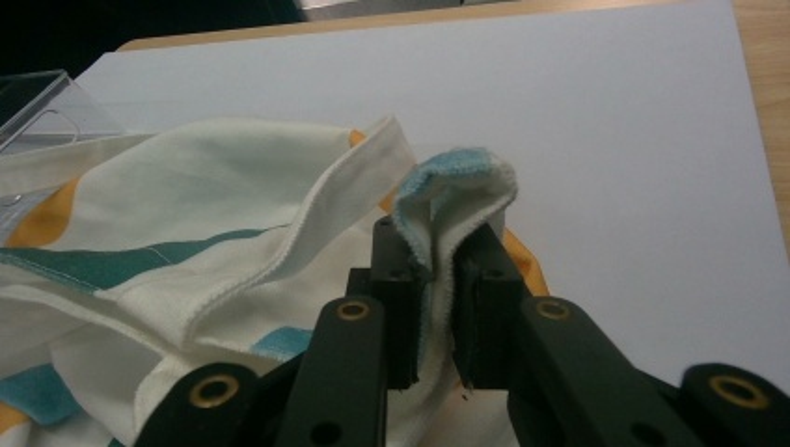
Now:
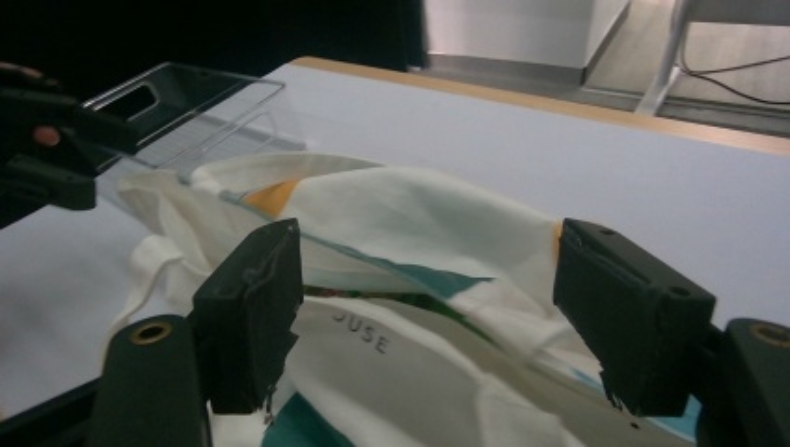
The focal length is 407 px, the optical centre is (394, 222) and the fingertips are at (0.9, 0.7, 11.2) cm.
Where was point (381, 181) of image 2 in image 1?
[167, 148]
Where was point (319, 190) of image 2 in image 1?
[105, 179]
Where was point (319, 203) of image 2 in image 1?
[110, 193]
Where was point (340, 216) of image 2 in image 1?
[137, 202]
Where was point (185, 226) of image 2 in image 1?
out of view
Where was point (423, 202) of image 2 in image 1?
[221, 156]
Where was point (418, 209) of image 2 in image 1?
[218, 167]
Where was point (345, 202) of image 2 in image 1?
[138, 183]
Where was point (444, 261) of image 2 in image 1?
[265, 217]
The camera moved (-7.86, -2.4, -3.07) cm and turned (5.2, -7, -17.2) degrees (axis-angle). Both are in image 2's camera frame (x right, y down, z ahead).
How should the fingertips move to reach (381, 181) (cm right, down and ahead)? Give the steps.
In image 1: (167, 148)
Lens distortion: small
With the camera's turn undone = (167, 148) rotated by (-5.2, 7, 17.2) degrees = (255, 136)
Shift in x = 255 - 381 = -126 px
Pixels from centre = 255 - 394 = -139 px
Depth = (focal length * move right - pixels from centre * move ahead) / shift = (407 * (-7.86) - (-139) * (-3.07)) / (-126) = (-3199.02 - 426.73) / (-126) = -3625.75 / (-126) = 28.8 cm
Right of the camera = (x - centre x) * depth / focal length = (381 - 394) * 28.8 / 407 = -0.9 cm
Down from the camera = (y - centre y) * depth / focal length = (181 - 222) * 28.8 / 407 = -2.9 cm
From the fingertips = (right, down, depth) - fingertips = (-0.9, -2.9, 28.8) - (0.9, 0.7, 11.2) = (-1.8, -3.6, 17.6) cm
If I closed now, would that point be between the fingertips? no
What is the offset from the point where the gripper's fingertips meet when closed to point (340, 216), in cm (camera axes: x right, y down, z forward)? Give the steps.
In image 1: (137, 202)
Lens distortion: small
With the camera's turn undone = (137, 202) rotated by (-5.2, 7, 17.2) degrees = (213, 176)
Shift in x = 213 - 340 = -127 px
Pixels from centre = 213 - 394 = -181 px
Depth = (focal length * move right - pixels from centre * move ahead) / shift = (407 * (-7.86) - (-181) * (-3.07)) / (-127) = (-3199.02 - 555.67) / (-127) = -3754.69 / (-127) = 29.6 cm
Right of the camera = (x - centre x) * depth / focal length = (340 - 394) * 29.6 / 407 = -3.9 cm
Down from the camera = (y - centre y) * depth / focal length = (216 - 222) * 29.6 / 407 = -0.4 cm
From the fingertips = (right, down, depth) - fingertips = (-3.9, -0.4, 29.6) - (0.9, 0.7, 11.2) = (-4.8, -1.1, 18.4) cm
If I closed now, would that point be between the fingertips? no
